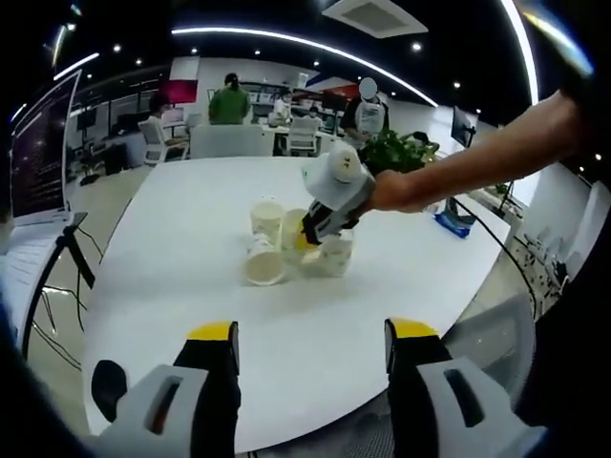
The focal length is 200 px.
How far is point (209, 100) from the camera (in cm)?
308.0
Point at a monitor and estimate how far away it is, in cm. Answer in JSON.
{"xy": [463, 131], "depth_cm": 150.0}
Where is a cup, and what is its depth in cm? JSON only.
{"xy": [263, 267], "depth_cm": 34.3}
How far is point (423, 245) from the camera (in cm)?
57.2
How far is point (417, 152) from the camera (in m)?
0.752
